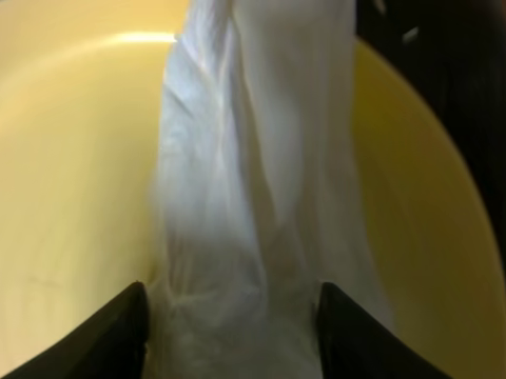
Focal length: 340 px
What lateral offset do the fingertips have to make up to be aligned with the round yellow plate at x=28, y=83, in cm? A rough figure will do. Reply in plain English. To be in line with the round yellow plate, the fingertips should slide 6 centimetres left.
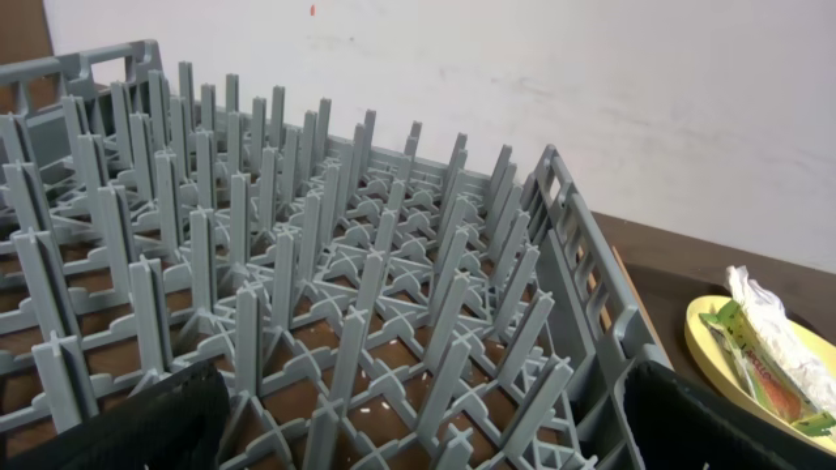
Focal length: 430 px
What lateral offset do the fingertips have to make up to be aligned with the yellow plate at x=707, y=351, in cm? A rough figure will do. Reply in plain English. To be in line with the yellow plate, the fingertips should slide 26 centimetres right.
